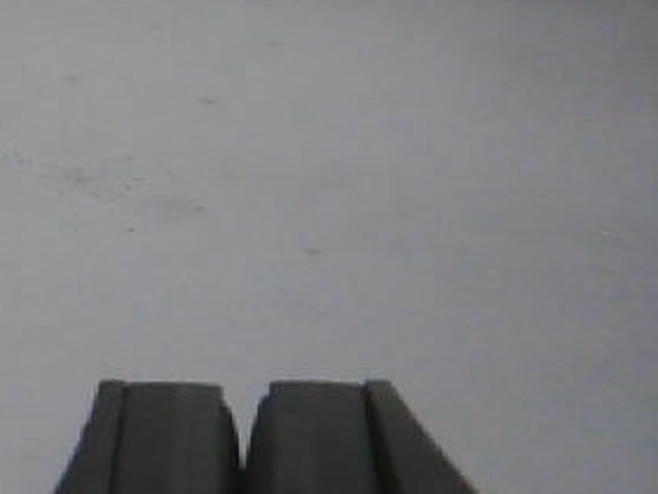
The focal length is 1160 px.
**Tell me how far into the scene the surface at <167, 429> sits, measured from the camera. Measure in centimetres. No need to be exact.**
13 centimetres

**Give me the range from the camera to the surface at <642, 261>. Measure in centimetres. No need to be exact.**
205 centimetres

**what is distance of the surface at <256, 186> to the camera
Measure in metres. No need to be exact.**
2.24 metres

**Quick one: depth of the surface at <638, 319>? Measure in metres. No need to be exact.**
1.89 metres

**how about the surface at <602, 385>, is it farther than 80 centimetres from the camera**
yes

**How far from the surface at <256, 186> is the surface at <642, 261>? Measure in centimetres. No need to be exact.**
71 centimetres

